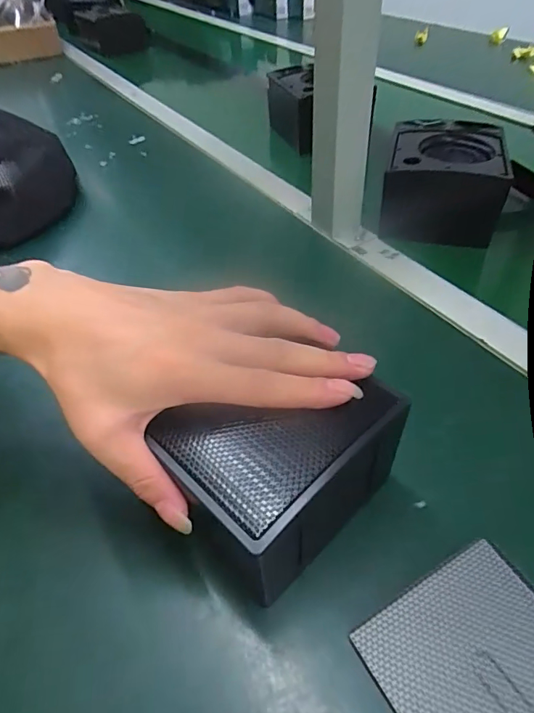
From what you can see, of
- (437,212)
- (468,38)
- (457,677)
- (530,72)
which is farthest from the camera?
(468,38)

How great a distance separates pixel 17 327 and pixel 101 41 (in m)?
1.321

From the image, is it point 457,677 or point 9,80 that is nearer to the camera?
point 457,677

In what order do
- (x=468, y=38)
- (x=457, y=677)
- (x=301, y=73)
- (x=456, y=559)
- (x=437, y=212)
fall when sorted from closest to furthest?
(x=457, y=677), (x=456, y=559), (x=437, y=212), (x=301, y=73), (x=468, y=38)

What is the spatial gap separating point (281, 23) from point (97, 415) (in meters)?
1.471

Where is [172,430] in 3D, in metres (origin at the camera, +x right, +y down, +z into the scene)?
(-0.050, 0.039, 0.245)

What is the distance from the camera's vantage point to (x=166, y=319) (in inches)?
9.98

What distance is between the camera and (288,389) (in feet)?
0.794

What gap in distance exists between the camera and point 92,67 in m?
1.060

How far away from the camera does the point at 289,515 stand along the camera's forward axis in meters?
0.205

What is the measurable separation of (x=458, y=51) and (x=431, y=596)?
113.3 cm

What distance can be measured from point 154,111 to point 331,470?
0.839m

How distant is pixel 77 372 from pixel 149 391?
39mm

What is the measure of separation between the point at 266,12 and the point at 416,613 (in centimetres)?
159.2

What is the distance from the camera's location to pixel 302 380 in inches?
9.66

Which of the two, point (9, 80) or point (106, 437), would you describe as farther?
point (9, 80)

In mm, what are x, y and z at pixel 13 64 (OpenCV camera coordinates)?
(-597, -687, 1094)

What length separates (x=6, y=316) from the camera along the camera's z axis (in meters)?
0.240

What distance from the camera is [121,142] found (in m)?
0.736

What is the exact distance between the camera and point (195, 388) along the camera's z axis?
0.236 metres

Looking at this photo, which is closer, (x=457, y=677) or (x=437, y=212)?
(x=457, y=677)

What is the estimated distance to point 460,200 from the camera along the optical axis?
0.463 m

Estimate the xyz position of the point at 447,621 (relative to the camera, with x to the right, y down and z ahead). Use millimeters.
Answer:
(95, 139, 245)
